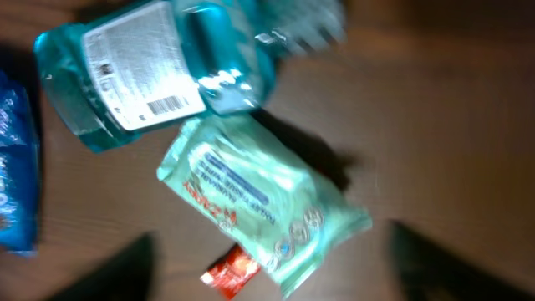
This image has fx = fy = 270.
The remaining forward travel before the fingers are even with the red snack bar at (227, 276) is nine centimetres.
The remaining forward travel before the fingers are even with the blue Oreo pack at (19, 140) is twelve centimetres.
The remaining forward travel before the fingers are even with the pale green soft packet at (229, 168) is eight centimetres.
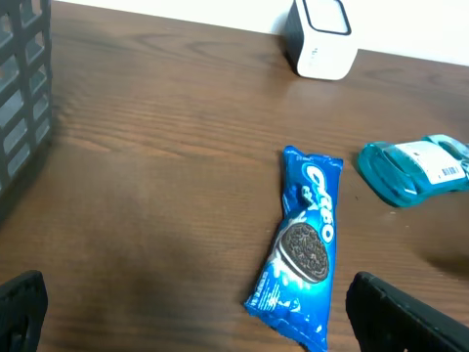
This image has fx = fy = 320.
The remaining forward travel before the fingers are even with the blue Oreo pack at (288, 302) is eight centimetres.
The remaining forward travel before the fingers are even with the bottle at (414, 170) is twenty-two centimetres.
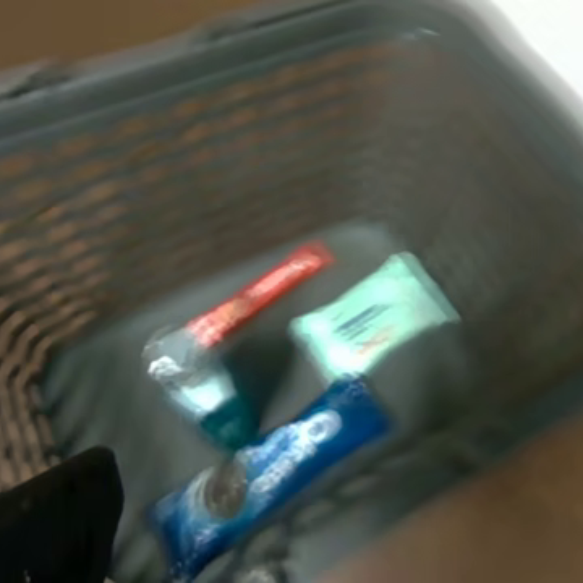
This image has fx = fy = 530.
The remaining forward travel before the fingers are even with the basket at (73, 201) is twenty-seven centimetres.
The remaining forward travel before the fingers are even with the pale green soft packet at (392, 306) is thirty-eight centimetres.
